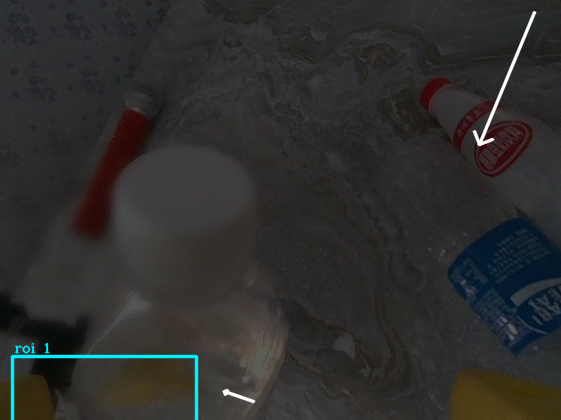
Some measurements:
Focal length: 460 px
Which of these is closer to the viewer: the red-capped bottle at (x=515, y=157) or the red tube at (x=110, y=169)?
The red-capped bottle
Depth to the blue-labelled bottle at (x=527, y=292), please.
27.7 cm
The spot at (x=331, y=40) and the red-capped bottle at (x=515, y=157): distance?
28.6 cm
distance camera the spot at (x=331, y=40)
53.3 cm
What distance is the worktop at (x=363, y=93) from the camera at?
48.0 cm
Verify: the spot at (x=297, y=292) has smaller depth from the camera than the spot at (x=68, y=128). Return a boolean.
True
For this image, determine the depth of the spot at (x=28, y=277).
67.5 cm
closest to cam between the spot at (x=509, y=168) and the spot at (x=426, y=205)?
The spot at (x=509, y=168)
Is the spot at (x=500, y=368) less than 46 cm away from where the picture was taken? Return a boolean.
True
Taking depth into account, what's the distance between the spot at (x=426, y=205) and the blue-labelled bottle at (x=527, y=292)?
13.2 cm
